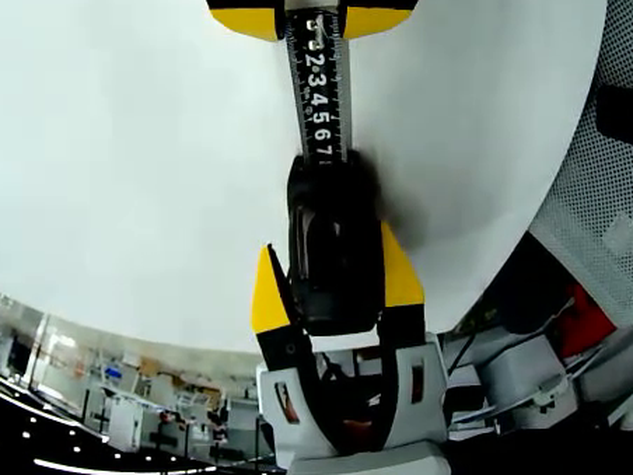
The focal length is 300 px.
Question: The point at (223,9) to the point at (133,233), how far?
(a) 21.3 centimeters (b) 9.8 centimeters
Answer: (a)

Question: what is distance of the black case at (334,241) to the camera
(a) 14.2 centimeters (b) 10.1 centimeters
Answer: (a)

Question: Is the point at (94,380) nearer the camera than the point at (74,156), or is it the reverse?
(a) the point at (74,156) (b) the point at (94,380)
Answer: (a)

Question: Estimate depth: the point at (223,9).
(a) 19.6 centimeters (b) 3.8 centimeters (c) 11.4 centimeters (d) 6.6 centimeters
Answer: (d)

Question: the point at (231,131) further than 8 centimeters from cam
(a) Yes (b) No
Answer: (a)

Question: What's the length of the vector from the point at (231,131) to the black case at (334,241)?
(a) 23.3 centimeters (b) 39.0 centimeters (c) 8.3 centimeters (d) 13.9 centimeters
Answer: (c)

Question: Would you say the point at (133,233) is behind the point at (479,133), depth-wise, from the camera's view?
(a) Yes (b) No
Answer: (a)

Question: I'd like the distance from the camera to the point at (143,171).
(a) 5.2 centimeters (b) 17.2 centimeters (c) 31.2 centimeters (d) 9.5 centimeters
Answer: (b)

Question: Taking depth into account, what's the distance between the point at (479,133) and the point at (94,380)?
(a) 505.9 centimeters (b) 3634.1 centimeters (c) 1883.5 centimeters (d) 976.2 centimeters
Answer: (a)

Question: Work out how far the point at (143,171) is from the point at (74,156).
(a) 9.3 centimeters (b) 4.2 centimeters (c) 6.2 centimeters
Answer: (c)

